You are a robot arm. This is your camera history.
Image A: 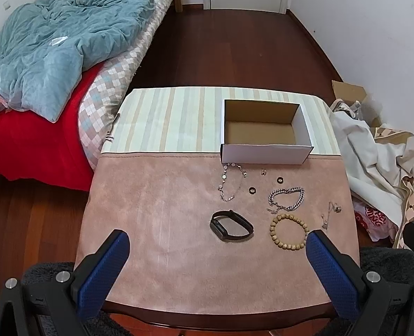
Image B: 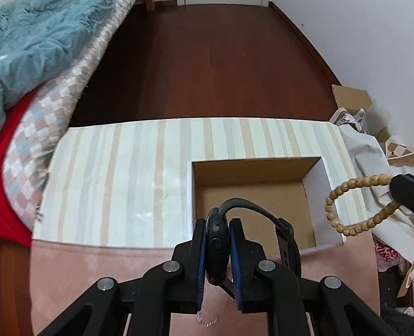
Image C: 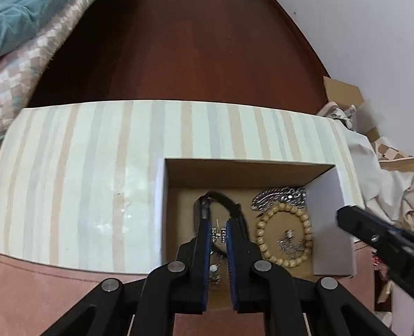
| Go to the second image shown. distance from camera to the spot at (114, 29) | 69 cm. |
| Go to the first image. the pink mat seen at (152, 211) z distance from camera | 40 cm. |
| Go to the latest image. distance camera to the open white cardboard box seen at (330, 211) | 20 cm. |
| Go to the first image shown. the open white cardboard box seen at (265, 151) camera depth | 41 cm. |
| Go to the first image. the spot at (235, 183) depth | 43 cm. |
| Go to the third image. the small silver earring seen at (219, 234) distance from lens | 23 cm. |
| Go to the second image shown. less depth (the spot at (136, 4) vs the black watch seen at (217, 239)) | The black watch seen at (217, 239). |
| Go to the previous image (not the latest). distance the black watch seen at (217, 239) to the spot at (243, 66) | 126 cm. |
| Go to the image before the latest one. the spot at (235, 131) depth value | 37 cm. |
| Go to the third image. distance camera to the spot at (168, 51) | 97 cm. |
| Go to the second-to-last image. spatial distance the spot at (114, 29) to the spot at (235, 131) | 75 cm. |
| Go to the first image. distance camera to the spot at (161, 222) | 39 cm. |
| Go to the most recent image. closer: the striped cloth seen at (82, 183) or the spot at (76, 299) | The spot at (76, 299). |
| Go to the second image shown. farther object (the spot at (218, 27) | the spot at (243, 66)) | The spot at (218, 27). |
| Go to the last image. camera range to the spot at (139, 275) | 20 cm. |
